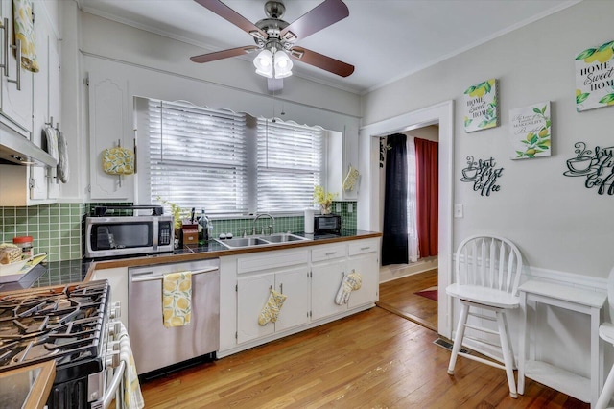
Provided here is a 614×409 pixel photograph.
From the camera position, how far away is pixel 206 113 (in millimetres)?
2701

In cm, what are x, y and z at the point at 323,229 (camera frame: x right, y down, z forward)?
(20, 30, 318)

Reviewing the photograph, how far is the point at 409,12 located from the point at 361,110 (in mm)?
1612

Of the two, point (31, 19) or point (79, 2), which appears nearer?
point (31, 19)

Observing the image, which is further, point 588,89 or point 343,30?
point 343,30

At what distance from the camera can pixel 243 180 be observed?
298cm

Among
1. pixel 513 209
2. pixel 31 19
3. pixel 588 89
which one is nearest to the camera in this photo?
pixel 31 19

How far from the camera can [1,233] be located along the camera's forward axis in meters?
1.74

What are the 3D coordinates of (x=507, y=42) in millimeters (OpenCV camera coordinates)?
(1643, -1321, 2234)

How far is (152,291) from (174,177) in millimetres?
1110

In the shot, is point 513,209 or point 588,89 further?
point 513,209

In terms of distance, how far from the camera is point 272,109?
2.95 metres

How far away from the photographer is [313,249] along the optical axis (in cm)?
269

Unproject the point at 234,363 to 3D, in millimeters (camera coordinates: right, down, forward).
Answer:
(-580, 1272, 2189)

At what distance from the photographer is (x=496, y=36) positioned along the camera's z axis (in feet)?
7.53

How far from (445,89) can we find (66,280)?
10.8ft

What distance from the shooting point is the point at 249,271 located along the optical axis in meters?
2.33

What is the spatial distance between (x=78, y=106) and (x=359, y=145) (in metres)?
2.91

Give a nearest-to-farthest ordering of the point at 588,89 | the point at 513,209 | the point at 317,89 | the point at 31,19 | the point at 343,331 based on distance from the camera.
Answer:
the point at 31,19 < the point at 588,89 < the point at 513,209 < the point at 343,331 < the point at 317,89

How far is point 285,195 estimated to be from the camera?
3.29 metres

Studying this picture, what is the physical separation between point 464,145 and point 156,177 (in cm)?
284

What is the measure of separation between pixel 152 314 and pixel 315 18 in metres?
2.18

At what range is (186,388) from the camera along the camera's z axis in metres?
1.90
